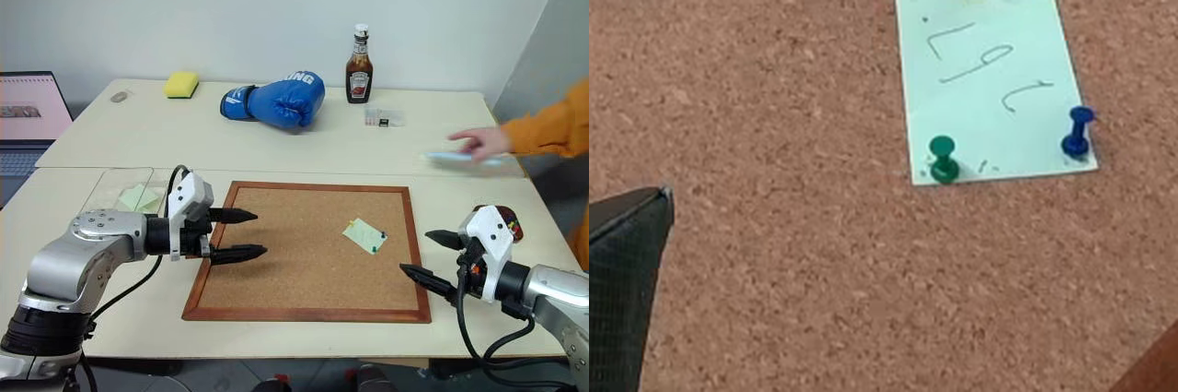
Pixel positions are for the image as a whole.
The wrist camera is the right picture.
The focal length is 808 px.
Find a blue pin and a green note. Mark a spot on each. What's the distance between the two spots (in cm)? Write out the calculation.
Blue pin: at (1077, 133), depth ≈ 22.0 cm
Green note: at (996, 82), depth ≈ 23.6 cm
Gap across the image ≈ 2.5 cm
Depth gap = 23.6 - 22.0 = 1.6 cm
Total distance = sqrt(gap across the image^2 + depth gap^2) = sqrt(2.5^2 + 1.6^2) = 3.0 cm
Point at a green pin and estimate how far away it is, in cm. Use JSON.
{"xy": [945, 161], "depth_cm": 21.9}
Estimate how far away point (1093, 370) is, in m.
0.185
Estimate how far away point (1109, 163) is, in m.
0.218
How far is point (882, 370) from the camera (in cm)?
18.9
